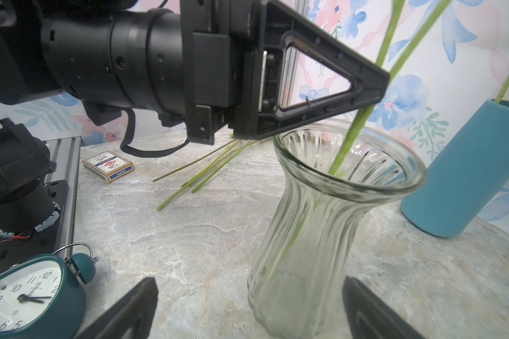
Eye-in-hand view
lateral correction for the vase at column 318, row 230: right
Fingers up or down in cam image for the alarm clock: down
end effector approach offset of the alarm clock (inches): 3
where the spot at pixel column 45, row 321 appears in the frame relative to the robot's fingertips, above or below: below
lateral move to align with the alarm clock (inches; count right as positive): -9
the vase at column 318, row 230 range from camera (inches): 6
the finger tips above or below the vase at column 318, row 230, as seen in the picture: below
